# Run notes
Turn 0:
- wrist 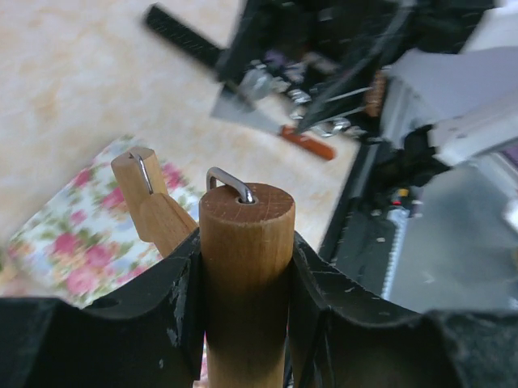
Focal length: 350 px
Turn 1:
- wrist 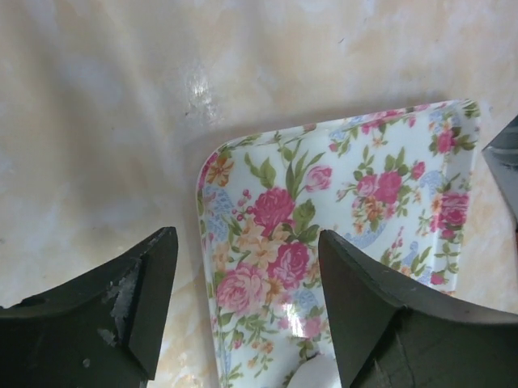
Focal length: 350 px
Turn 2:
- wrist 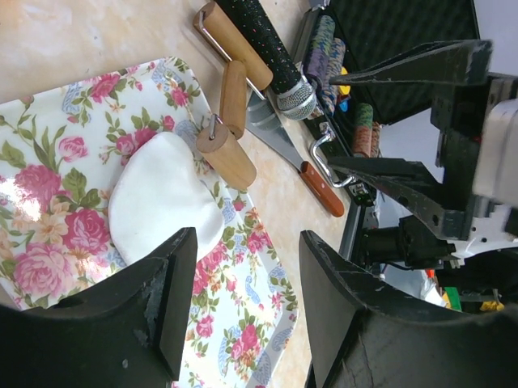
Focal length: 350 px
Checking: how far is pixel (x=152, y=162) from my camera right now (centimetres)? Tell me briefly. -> 26.0cm.
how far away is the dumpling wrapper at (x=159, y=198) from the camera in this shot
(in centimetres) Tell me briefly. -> 26.1cm from the camera.
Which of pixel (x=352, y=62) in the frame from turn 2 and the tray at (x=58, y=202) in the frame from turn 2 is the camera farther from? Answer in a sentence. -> Pixel (x=352, y=62) in the frame from turn 2 is the more distant one.
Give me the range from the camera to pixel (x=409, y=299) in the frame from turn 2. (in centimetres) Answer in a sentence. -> That's 7.9cm.
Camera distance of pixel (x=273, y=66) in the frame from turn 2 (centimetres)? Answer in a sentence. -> Pixel (x=273, y=66) in the frame from turn 2 sits about 41.9cm away.
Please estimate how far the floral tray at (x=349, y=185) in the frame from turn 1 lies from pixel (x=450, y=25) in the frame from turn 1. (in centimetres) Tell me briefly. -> Around 12.9cm.
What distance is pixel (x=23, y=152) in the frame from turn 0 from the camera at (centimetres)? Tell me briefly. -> Around 41.7cm.
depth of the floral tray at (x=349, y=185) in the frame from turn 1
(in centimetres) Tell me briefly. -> Close to 22.2cm.
